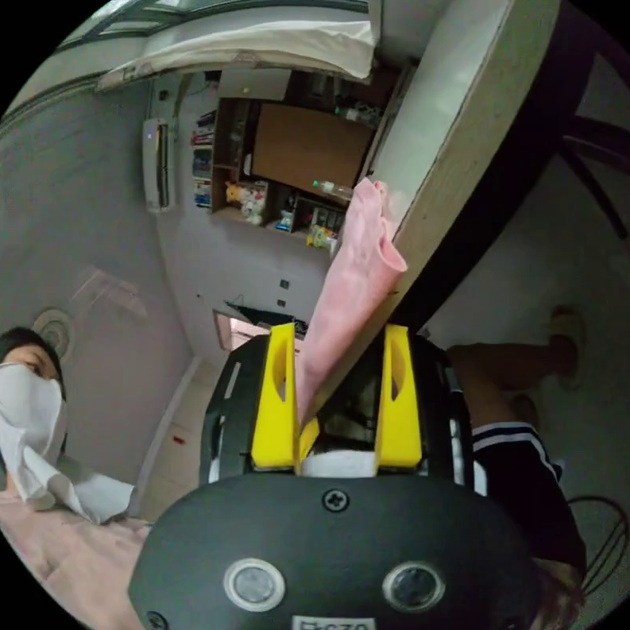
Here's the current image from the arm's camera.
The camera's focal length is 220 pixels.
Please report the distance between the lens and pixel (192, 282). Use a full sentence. Relative to the camera, pixel (192, 282) sits at a depth of 225.5 centimeters.
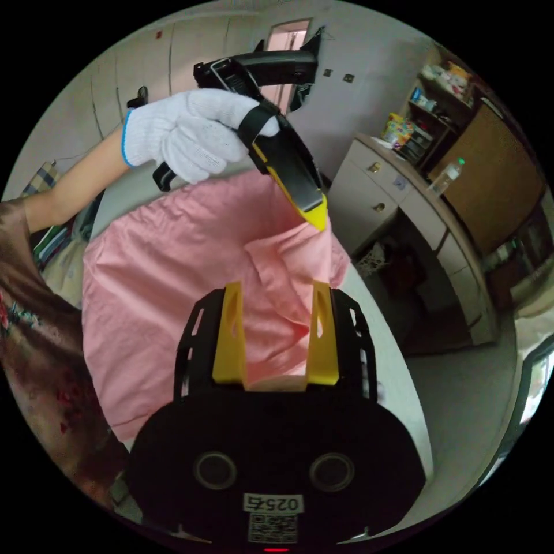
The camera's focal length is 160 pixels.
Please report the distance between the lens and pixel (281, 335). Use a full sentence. Relative to the camera, pixel (281, 335) sits at a depth of 17.5 centimeters.
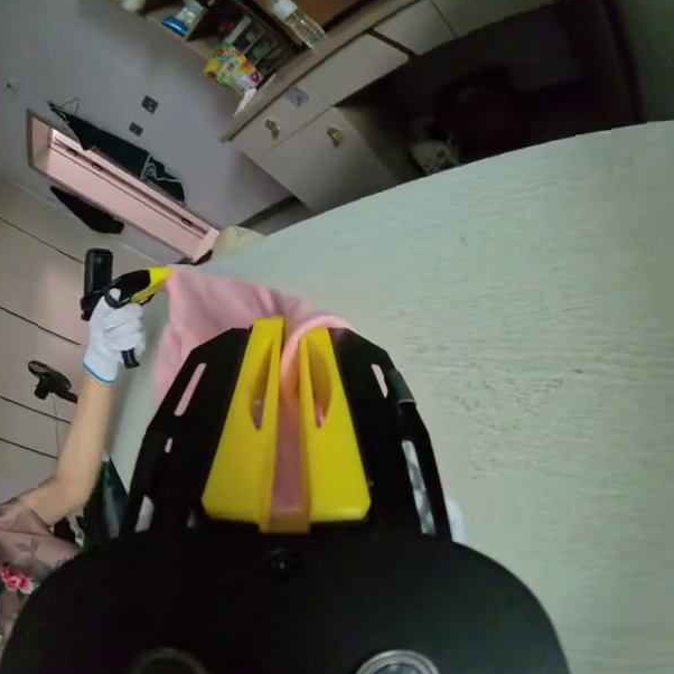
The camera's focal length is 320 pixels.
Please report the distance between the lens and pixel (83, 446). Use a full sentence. Relative to the camera, pixel (83, 446) sits at a depth of 38.4 centimeters.
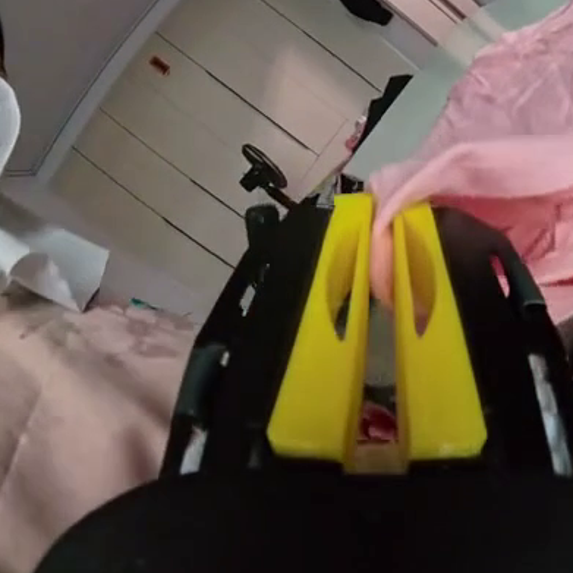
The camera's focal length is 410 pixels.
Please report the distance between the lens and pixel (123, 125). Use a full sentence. Relative to the camera, pixel (123, 125) sits at a depth of 294.5 centimeters.
